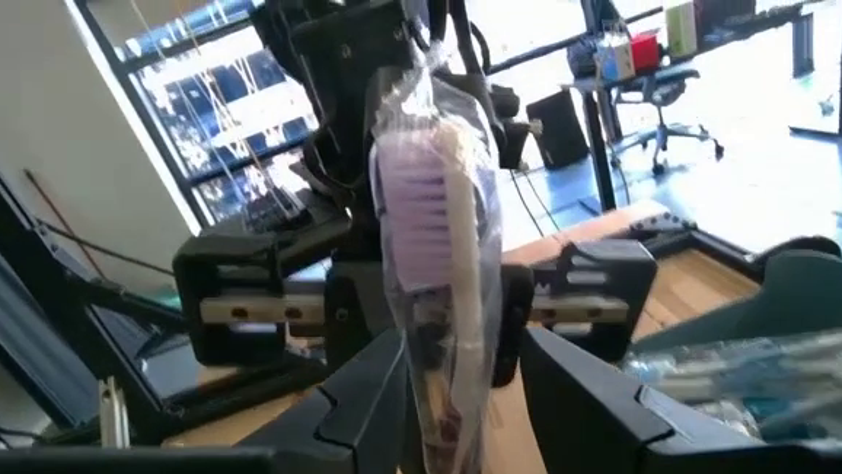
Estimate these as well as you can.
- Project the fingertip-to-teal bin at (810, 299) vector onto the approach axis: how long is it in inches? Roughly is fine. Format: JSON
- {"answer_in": 10}
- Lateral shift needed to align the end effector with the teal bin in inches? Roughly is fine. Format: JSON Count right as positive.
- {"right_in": 12}
